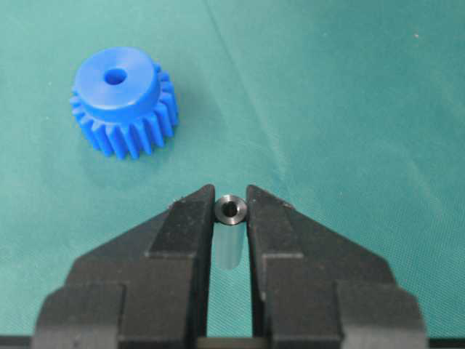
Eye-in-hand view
Does the gear have a width larger than 11 centimetres?
No
